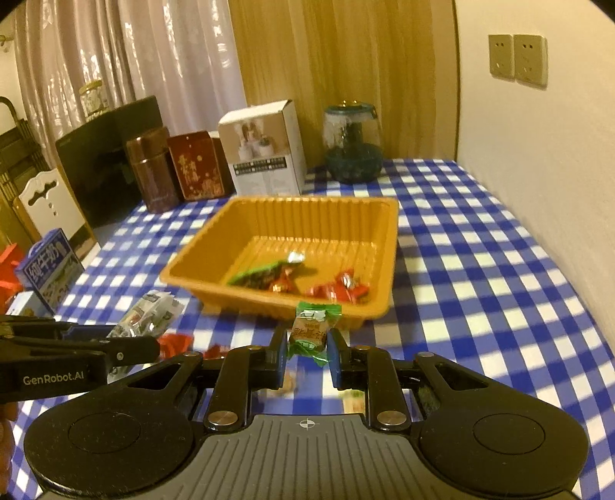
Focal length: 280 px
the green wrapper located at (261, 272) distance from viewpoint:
0.366 metres
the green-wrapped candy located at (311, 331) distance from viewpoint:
0.146 metres
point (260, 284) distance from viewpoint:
0.363 metres
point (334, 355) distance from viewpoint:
0.105 metres
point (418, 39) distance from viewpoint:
0.464 metres
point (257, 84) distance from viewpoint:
0.553 metres
